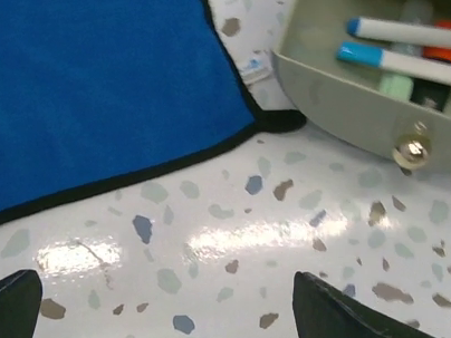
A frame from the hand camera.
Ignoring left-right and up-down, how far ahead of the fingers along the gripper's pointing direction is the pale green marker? Something like 0.246 metres.
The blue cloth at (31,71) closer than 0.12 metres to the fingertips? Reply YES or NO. NO
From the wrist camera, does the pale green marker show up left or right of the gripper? Easy: right.
